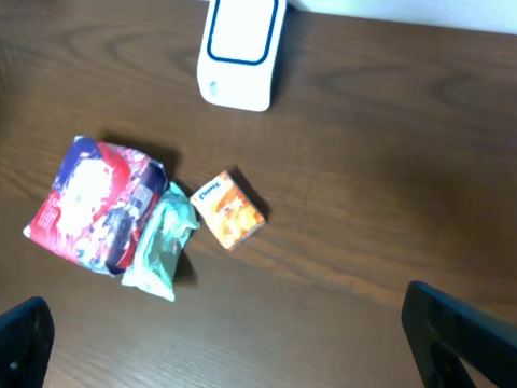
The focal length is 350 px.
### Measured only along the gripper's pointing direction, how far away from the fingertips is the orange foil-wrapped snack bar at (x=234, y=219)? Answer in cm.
About 25.8 centimetres.

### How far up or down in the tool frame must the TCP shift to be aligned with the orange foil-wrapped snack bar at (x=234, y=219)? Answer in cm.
Down: 11.1 centimetres.

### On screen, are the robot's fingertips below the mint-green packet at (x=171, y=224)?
Yep.

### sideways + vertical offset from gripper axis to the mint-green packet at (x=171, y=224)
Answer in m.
Left: 0.050 metres; down: 0.115 metres.

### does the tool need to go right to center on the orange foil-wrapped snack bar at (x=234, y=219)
Yep.

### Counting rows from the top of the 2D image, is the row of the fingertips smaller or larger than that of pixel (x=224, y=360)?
Smaller.

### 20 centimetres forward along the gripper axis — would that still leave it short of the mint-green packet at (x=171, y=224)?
Yep.

